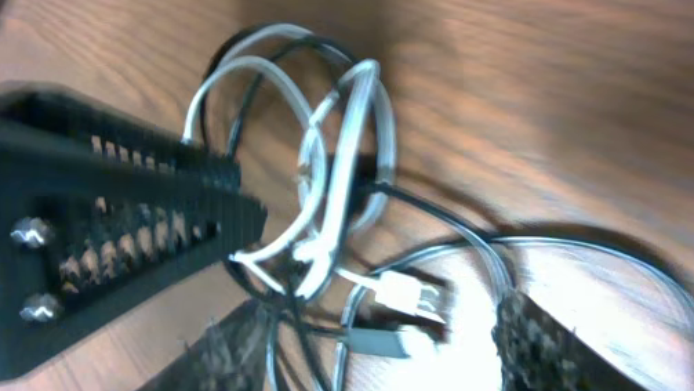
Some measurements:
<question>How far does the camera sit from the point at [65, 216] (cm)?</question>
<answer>roughly 11.7cm</answer>
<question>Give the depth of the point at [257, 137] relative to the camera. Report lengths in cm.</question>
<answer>roughly 23.9cm</answer>
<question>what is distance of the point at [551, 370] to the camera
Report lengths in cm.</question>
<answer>roughly 6.7cm</answer>
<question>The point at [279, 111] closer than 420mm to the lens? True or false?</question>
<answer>true</answer>
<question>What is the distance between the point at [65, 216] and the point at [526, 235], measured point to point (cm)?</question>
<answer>roughly 13.9cm</answer>
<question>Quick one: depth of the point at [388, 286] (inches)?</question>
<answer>roughly 7.3in</answer>
